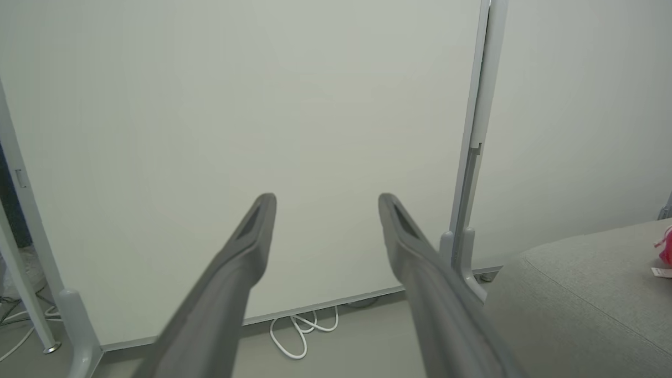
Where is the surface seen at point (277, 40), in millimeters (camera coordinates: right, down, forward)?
(-116, -297, 526)

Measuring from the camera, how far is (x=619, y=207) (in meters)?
1.045

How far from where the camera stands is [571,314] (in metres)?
0.409

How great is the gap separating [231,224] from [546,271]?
638 mm

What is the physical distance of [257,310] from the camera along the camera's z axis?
0.714 metres

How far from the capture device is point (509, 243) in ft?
3.006

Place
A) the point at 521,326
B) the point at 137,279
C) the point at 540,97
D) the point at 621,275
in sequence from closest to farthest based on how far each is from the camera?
1. the point at 621,275
2. the point at 521,326
3. the point at 137,279
4. the point at 540,97

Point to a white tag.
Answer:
(663,272)

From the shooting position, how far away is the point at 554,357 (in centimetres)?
42.3

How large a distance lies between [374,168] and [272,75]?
0.319 m

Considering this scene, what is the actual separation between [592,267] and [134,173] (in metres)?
0.863

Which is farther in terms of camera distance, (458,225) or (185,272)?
(458,225)

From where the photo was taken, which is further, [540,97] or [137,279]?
[540,97]

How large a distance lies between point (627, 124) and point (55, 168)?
163.1 cm

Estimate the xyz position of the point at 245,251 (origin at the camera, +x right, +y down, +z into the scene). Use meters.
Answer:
(-0.027, 0.018, 0.079)

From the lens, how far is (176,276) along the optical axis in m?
0.623

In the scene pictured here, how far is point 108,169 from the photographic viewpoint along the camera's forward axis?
51.5cm

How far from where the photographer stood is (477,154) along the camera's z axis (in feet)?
2.478
